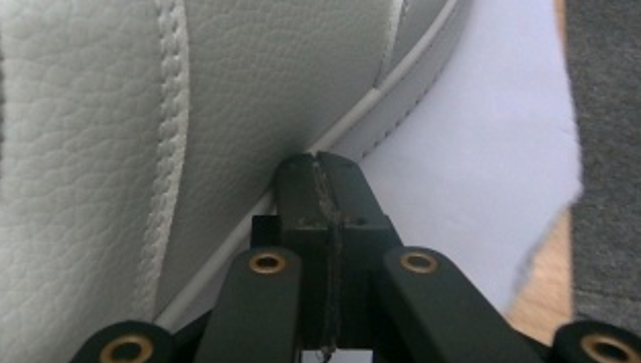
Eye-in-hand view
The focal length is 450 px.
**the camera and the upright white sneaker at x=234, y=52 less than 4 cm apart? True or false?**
false

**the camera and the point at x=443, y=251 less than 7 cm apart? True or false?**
false

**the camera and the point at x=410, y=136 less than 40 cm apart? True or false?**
true

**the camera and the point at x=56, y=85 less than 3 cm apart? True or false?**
false

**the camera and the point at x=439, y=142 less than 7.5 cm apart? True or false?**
false

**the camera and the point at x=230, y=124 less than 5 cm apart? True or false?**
false

